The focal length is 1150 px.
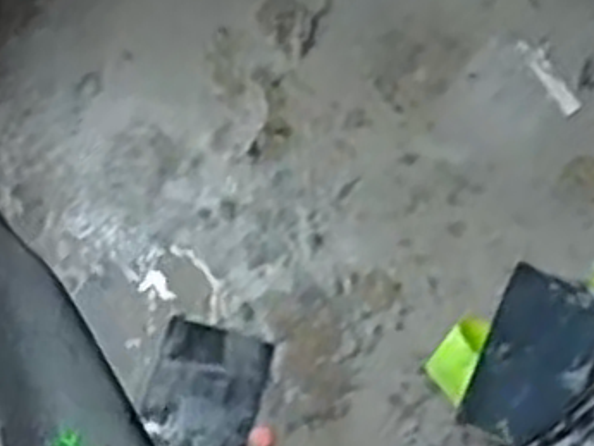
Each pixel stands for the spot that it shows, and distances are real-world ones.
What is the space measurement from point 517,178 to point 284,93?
0.165 m

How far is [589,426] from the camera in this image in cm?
47.7

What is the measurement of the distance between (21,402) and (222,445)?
34.5 centimetres

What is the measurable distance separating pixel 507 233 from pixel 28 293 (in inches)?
16.05

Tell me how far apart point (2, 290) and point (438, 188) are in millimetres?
399

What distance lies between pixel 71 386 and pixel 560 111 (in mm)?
458

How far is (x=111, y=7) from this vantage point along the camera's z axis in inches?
31.41

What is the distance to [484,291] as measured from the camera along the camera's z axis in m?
0.731

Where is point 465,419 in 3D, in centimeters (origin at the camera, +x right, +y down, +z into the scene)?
(10.3, 12.0, 70.2)

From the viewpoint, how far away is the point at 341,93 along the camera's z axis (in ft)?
2.539

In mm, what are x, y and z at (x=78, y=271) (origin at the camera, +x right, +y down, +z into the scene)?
(-141, 31, 756)

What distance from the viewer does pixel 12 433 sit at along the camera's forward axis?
0.391 m

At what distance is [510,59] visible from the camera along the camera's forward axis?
0.764 meters

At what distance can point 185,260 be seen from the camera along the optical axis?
29.61 inches

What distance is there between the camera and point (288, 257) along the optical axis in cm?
74.7

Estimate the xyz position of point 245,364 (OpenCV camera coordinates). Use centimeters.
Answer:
(-3.3, 9.0, 73.7)

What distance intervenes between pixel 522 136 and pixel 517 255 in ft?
0.267

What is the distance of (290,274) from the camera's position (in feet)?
2.442
